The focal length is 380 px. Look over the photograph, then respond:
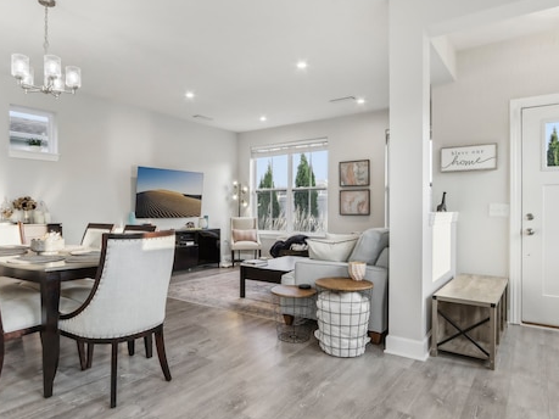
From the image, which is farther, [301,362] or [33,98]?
[33,98]

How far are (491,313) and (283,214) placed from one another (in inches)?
206

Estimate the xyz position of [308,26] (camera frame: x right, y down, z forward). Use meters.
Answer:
(0.25, -1.65, 3.43)

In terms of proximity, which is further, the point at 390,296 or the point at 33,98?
the point at 33,98

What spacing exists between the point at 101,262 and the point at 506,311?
3.63m

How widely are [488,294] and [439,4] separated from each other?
2.17 metres

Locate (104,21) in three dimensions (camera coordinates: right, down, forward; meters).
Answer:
(-1.53, -1.64, 3.21)

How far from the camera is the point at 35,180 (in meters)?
4.74

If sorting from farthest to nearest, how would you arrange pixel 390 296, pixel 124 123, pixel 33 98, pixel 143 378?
pixel 124 123, pixel 33 98, pixel 390 296, pixel 143 378

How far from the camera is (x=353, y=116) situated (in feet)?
22.2

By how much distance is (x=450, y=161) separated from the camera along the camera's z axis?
13.3 feet

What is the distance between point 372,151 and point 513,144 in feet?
9.58

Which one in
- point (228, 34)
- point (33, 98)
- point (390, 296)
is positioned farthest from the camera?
point (33, 98)

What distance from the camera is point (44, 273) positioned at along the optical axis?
205cm

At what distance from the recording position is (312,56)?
414cm

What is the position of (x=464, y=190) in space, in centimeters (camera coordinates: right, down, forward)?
(190, -20, 404)

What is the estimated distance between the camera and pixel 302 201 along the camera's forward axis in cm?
750

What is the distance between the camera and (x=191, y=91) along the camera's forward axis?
5.27m

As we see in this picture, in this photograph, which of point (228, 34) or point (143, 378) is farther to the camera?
point (228, 34)

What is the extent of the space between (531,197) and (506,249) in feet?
1.75

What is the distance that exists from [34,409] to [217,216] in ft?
18.8

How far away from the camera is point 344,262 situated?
3381 millimetres

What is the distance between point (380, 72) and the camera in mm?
4657
